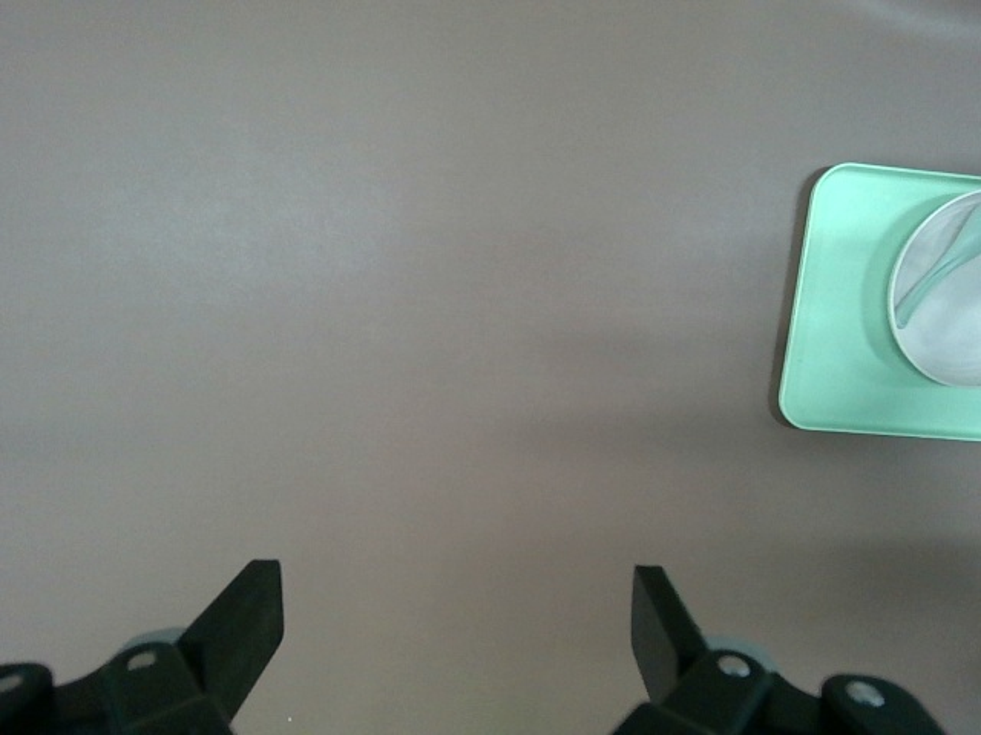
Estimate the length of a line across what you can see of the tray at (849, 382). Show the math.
True size ≈ 27.0 cm
Edge pixels: (878, 434), (896, 168)
Apparent size = √((896 - 878)² + (434 - 168)²) = 267 px
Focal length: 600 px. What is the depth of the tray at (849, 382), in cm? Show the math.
Distance from the camera = focal length × true size / apparent size = 600 × 27.0 / 267 = 60.7 cm
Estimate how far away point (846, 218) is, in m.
0.585
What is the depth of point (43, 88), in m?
0.521
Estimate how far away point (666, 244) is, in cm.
57.9
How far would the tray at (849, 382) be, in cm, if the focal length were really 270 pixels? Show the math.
Distance from the camera = focal length × true size / apparent size = 270 × 27.0 / 267 = 27.3 cm
